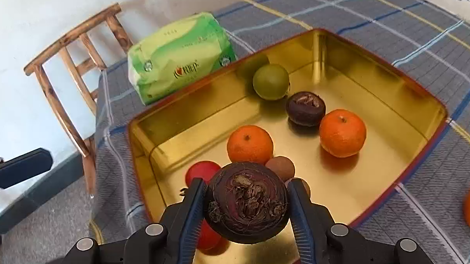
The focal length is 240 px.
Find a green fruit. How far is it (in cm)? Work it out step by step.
Position in the image: (271, 80)
Edge pixels: (253, 82), (289, 82)
Apparent span = 289 - 253 = 36 px
Actual span ~ 3.7 cm
Depth = focal length * actual span / apparent span = 240 * 3.7 / 36 = 24.7 cm
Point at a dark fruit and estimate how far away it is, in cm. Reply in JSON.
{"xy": [245, 201], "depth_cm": 10.3}
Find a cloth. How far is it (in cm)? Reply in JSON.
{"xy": [349, 4], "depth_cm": 39.5}
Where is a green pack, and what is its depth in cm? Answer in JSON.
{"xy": [191, 47], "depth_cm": 27.7}
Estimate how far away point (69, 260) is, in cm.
5.3
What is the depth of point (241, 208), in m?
0.101
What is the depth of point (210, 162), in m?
0.189
